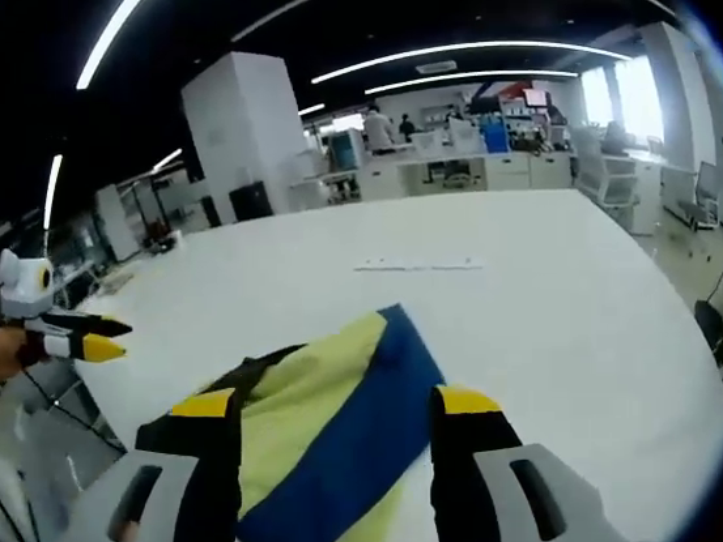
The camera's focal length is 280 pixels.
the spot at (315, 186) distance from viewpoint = 357.1 centimeters
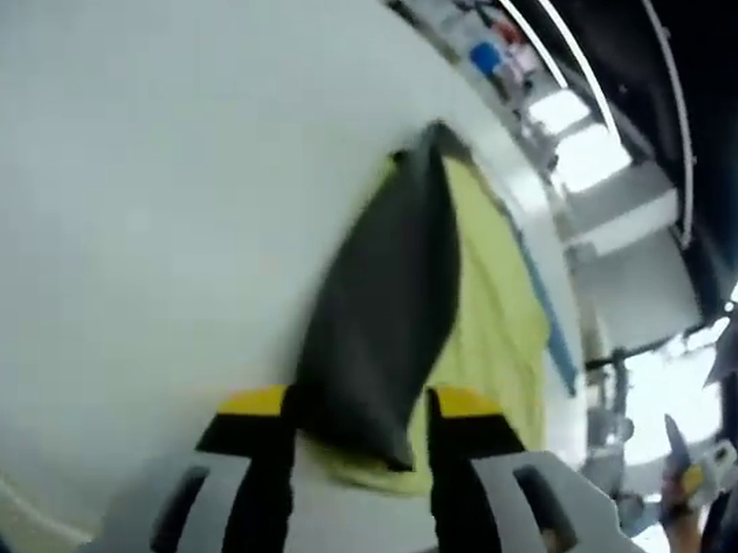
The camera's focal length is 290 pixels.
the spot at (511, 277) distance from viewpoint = 36.1 centimeters
